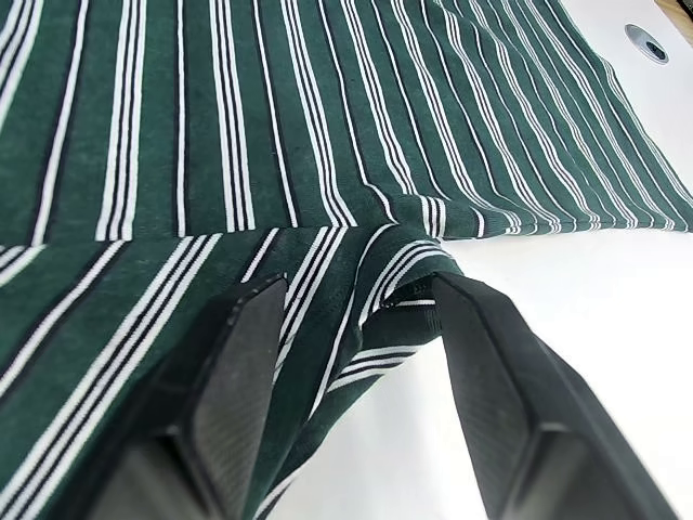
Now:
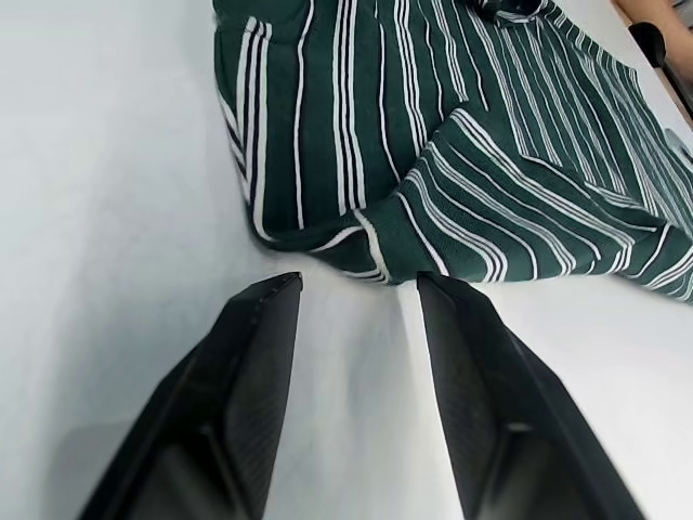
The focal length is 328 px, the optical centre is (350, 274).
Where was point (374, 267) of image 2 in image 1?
moved
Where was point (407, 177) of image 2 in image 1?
moved
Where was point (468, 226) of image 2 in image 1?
moved
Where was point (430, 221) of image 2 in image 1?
moved
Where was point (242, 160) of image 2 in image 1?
moved
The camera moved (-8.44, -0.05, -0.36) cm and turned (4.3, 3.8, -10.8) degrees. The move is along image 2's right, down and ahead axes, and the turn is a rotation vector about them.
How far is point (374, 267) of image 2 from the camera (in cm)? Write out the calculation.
In image 1: it moved, so can't triangulate
Estimated depth: about 11.5 cm
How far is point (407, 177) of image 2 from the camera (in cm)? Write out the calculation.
In image 1: it moved, so can't triangulate
Estimated depth: about 14.2 cm
